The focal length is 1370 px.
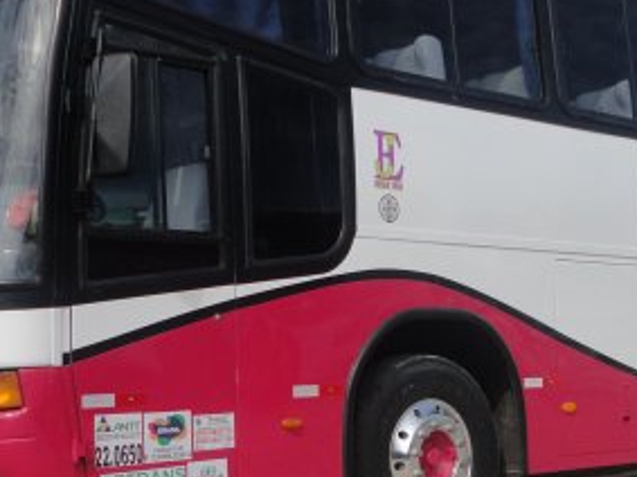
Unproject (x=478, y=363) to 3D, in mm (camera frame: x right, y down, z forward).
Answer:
(945, 739, 8080)

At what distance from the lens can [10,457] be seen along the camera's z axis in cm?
591

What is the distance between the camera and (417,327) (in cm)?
766

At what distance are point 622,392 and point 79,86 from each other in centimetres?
440

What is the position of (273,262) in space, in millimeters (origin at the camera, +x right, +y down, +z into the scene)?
(-221, 116, 6844)

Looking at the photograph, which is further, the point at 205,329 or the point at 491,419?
the point at 491,419

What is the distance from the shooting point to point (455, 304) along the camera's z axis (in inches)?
304

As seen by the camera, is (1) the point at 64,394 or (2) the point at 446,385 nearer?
(1) the point at 64,394

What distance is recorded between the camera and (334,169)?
7179mm

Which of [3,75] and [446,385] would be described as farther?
[446,385]

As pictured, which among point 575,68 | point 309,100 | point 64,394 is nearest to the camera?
point 64,394

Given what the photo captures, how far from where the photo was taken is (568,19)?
8.86 m

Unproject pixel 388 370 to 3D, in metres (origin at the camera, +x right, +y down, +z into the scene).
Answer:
(0.38, 0.71, 7.40)

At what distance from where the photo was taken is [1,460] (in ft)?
19.4

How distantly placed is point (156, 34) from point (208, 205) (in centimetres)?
84

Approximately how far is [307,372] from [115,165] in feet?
4.94

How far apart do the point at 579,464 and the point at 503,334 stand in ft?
3.63

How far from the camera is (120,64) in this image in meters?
6.26

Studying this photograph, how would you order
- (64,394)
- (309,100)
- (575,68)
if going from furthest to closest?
(575,68) > (309,100) > (64,394)

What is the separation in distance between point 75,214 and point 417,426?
94.5 inches

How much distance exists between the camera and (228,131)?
6.74 m

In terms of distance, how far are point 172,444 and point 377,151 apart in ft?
6.61

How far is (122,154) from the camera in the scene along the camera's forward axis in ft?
20.2
